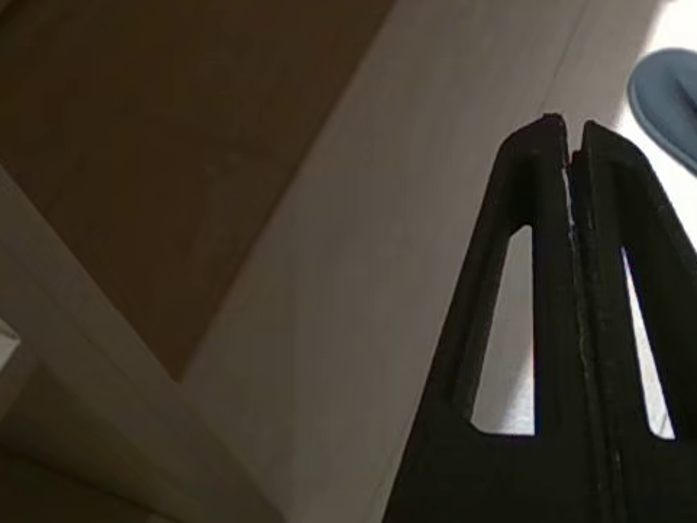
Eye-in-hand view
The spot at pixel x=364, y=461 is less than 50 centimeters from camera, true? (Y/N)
N.
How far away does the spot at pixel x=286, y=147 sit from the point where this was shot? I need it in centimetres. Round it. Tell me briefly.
It's 93 centimeters away.
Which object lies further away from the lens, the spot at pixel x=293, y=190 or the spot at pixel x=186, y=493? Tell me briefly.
The spot at pixel x=293, y=190 is further.
